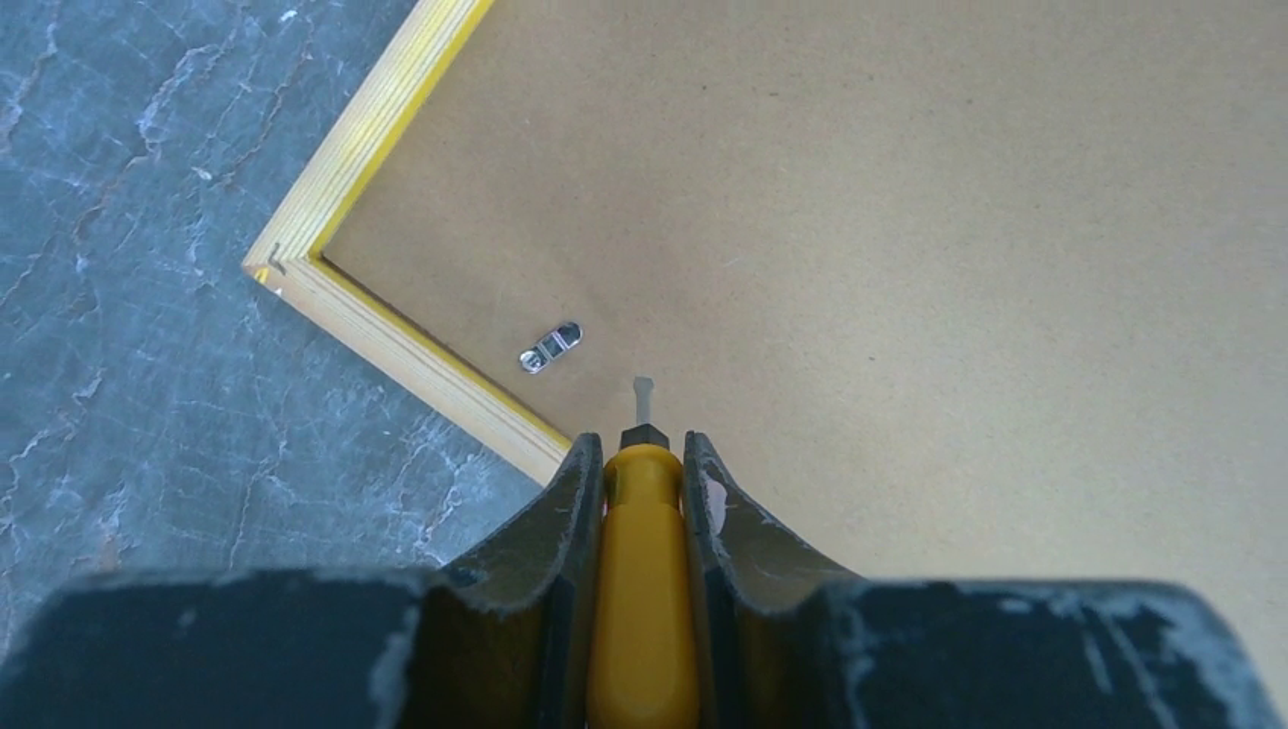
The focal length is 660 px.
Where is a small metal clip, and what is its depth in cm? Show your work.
Position in the image: (561, 340)
Edge pixels: (523, 368), (579, 326)
Size in the image = √((579 − 523)² + (368 − 326)²) = 70 px
Actual size ≈ 2.4 cm
Depth = focal length × actual size / size in the image = 660 × 2.4 / 70 = 22.6 cm
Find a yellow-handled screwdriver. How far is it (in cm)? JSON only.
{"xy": [632, 547], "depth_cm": 8.5}
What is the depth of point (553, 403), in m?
0.225
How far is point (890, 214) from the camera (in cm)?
21.7
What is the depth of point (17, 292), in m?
0.224
